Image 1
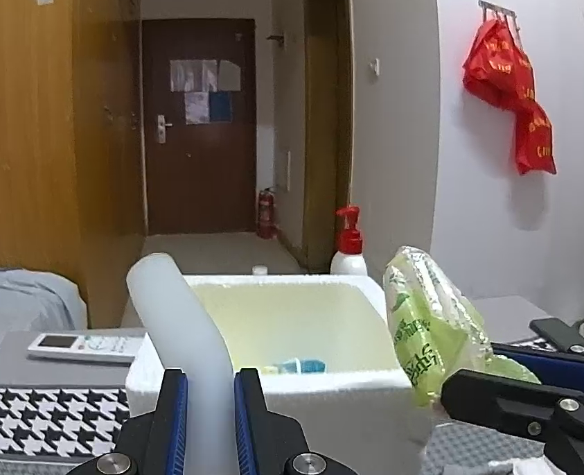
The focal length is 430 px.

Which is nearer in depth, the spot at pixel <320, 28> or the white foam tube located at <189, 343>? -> That would be the white foam tube located at <189, 343>.
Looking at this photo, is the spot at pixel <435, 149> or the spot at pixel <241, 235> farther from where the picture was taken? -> The spot at pixel <241, 235> lies farther out.
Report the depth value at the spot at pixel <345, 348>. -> Around 0.35 m.
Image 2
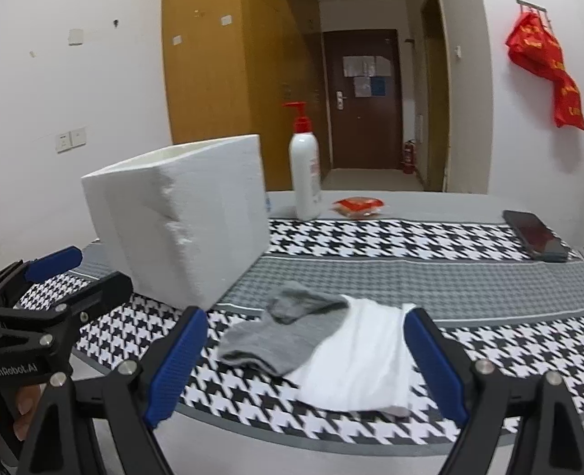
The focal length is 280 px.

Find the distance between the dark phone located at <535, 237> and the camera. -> Looks like 0.31 m.
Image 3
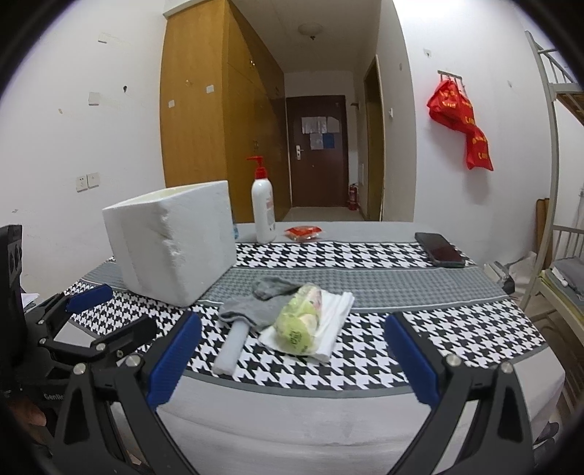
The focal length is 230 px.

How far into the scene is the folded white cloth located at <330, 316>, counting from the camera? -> 0.25 m or so.
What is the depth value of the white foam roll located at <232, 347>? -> 0.22 m from the camera.
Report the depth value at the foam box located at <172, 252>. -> 0.26 m.
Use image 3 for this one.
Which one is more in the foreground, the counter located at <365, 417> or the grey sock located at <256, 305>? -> Closer: the counter
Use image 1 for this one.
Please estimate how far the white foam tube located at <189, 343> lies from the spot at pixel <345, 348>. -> Estimated: 0.24 m.
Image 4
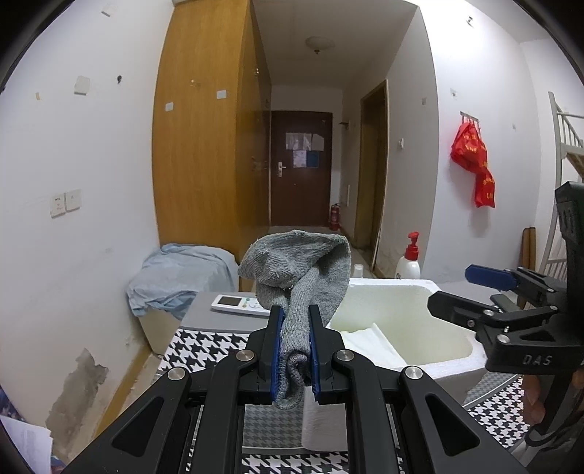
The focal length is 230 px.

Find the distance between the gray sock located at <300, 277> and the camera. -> The depth is 0.14 m.
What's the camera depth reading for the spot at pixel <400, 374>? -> Maybe 0.07 m.
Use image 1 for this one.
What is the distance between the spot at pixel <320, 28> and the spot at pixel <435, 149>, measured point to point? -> The distance is about 1.64 m.
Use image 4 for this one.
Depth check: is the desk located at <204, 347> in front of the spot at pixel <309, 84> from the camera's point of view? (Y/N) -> Y
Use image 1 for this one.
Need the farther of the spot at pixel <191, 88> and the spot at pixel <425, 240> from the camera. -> The spot at pixel <191, 88> is deeper.
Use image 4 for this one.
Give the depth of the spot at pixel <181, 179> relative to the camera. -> It's about 1.24 m away.
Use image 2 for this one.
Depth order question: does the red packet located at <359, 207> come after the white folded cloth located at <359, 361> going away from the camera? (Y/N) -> Y
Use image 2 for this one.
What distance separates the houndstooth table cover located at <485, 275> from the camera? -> That's 0.27 m.
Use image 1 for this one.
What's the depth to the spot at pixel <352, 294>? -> Somewhere near 0.35 m.
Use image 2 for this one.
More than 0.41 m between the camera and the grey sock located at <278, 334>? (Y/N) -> N
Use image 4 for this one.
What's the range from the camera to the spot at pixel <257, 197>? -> Depth: 2.32 m.
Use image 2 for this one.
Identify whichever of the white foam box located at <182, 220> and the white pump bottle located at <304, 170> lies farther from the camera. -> The white pump bottle is further.
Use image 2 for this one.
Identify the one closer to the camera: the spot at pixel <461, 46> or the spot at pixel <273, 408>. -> I'd say the spot at pixel <273, 408>.
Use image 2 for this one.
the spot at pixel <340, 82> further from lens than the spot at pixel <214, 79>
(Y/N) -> Y
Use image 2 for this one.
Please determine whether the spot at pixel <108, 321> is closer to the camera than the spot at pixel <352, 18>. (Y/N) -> Y
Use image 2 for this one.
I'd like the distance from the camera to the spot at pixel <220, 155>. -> It's about 0.27 m away.
